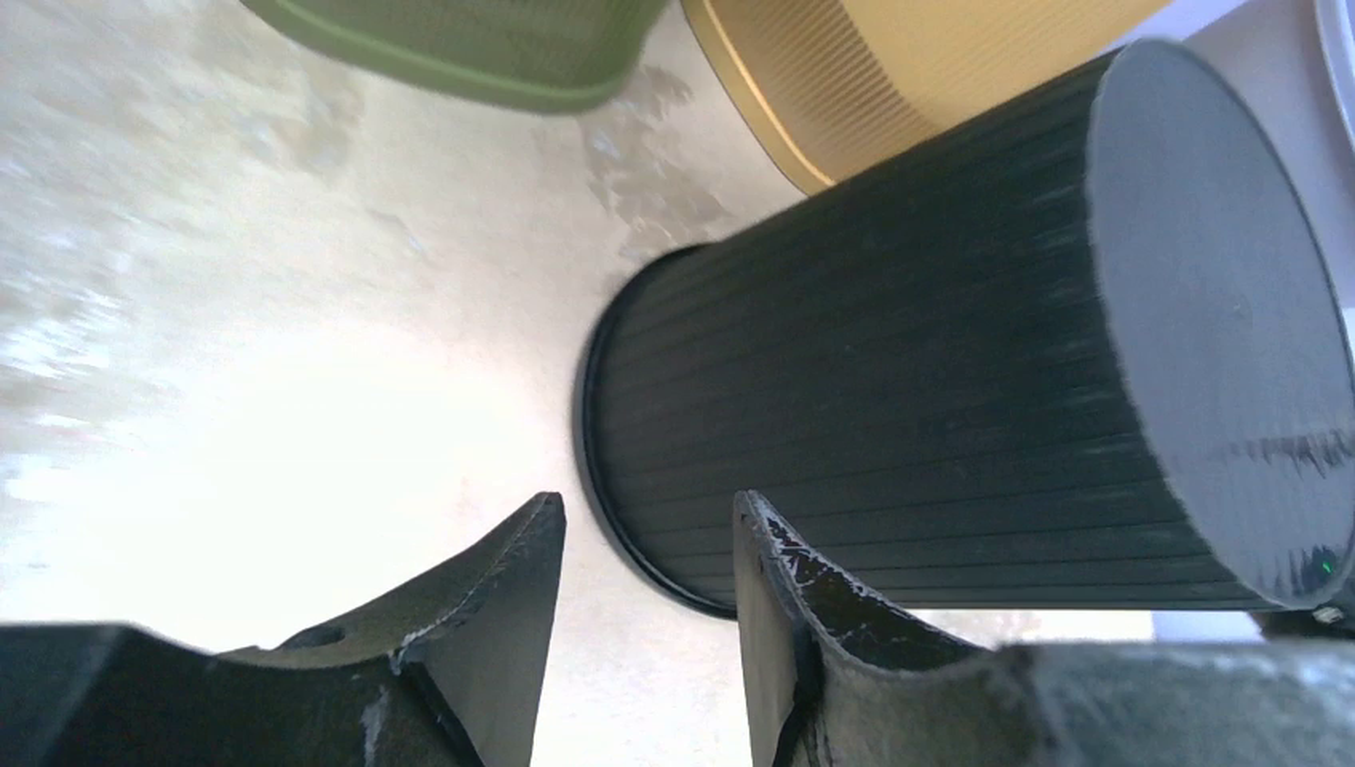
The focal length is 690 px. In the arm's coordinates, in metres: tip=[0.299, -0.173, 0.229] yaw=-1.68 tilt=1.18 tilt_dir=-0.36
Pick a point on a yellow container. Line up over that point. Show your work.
Yellow container: pixel (854, 75)
Going straight down, the gripper lands at: (427, 543)
Offset right in the picture ~ 0.210 m
Offset up in the picture ~ 0.291 m
Picture right, in the arm's axes = (cos(yaw), sin(yaw)) = (cos(-1.68), sin(-1.68)) = (-0.109, -0.994)
Picture up, in the arm's axes = (-sin(yaw), cos(yaw)) = (0.994, -0.109)
Move = offset right * picture right + offset up * picture up = 0.210 * (-0.109, -0.994) + 0.291 * (0.994, -0.109) = (0.266, -0.240) m
Goal = tip + move = (0.299, -0.173) + (0.266, -0.240) = (0.565, -0.413) m
Distance to move = sqrt(0.266**2 + (-0.240)**2) = 0.358 m
Lined up before the move (within 0.02 m)? 0.358 >= 0.02, so no
